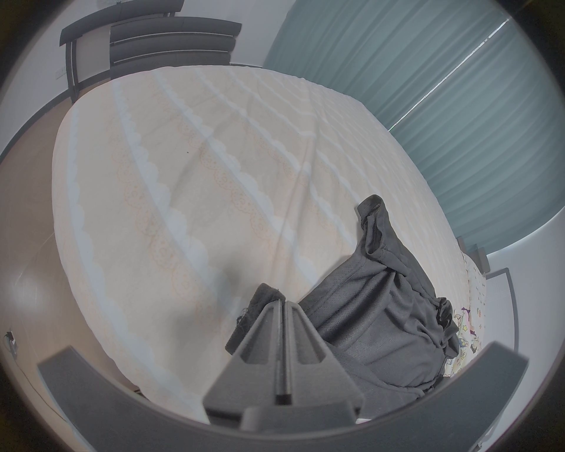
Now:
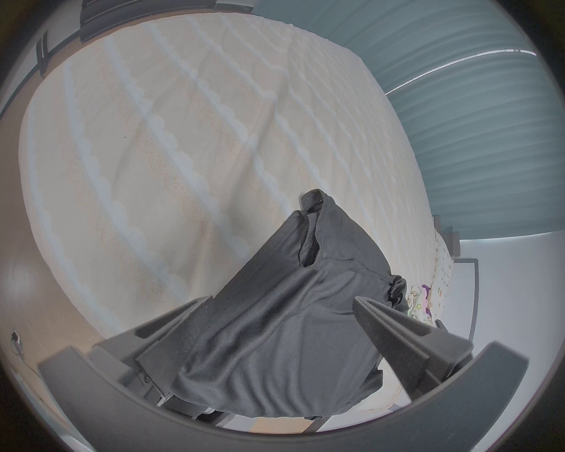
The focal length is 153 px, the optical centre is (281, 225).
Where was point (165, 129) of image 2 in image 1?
[228, 152]
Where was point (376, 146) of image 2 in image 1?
[396, 176]
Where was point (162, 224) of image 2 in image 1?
[228, 239]
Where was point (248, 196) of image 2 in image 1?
[310, 217]
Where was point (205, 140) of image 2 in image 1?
[265, 165]
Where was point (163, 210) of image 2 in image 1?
[229, 224]
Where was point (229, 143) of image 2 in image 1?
[286, 170]
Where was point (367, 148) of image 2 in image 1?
[389, 178]
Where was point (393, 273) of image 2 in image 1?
[437, 296]
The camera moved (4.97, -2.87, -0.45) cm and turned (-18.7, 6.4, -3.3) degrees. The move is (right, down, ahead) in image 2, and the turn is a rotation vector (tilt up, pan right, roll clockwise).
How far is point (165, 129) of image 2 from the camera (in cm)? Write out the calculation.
In image 1: (228, 152)
Lens distortion: too large to triangulate
Depth by eye ≈ 11.4 cm
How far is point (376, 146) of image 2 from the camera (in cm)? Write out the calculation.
In image 1: (396, 176)
Lens distortion: too large to triangulate
Depth by eye ≈ 36.3 cm
